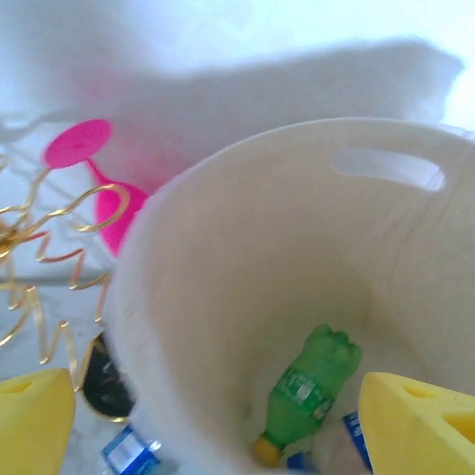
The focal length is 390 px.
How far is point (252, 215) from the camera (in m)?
0.352
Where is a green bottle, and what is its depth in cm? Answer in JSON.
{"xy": [304, 395], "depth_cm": 38.4}
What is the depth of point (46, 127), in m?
0.440
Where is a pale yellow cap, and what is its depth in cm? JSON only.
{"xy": [266, 450], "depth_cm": 40.3}
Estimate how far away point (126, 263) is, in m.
0.259
